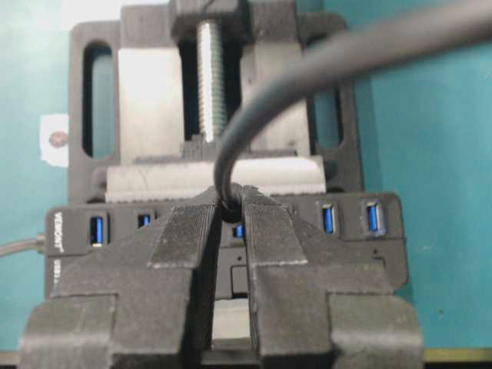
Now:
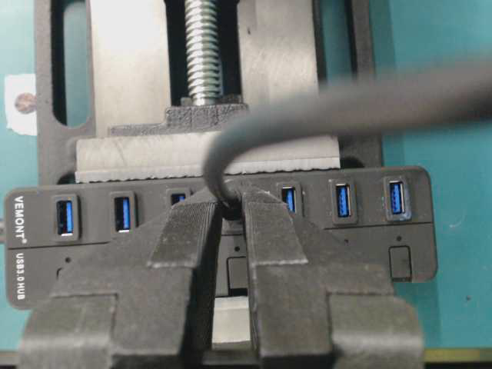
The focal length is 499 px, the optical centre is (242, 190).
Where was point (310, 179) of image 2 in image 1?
[301, 200]
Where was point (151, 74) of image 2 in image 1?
[167, 115]
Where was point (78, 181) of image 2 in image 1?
[107, 201]
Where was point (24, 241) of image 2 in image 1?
[62, 250]
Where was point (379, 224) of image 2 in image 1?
[358, 239]
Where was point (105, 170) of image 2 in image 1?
[130, 192]
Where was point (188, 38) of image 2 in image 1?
[200, 86]
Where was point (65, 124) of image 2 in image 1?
[92, 157]
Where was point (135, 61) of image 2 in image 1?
[155, 105]
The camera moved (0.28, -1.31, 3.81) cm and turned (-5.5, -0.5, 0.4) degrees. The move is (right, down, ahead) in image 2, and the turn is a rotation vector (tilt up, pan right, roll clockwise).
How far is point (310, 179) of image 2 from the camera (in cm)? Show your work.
Same point in image 1: (301, 200)
Lens distortion: small
Corrected for the turn = (301, 200) rotated by (5.5, 0.5, -0.4) degrees = (305, 152)
Disparity in y = 152 - 179 = -27 px
Pixels from centre = 152 - 190 = -38 px
Depth = (focal length × move down - pixels from centre × move ahead) / disparity = (499 × (-1.31) - (-38) × 3.81) / (-27) = (-653.69 - (-144.78)) / (-27) = -508.91 / (-27) = 18.8 cm
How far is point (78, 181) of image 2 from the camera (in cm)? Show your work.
Same point in image 1: (107, 201)
Lens distortion: small
Corrected for the turn = (107, 201) rotated by (5.5, 0.5, -0.4) degrees = (111, 154)
Disparity in x = 111 - 78 = 33 px
Pixels from centre = 111 - 242 = -131 px
Depth = (focal length × move right - pixels from centre × move ahead) / disparity = (499 × 0.28 - (-131) × 3.81) / 33 = (139.72 - (-499.11)) / 33 = 638.83 / 33 = 19.4 cm
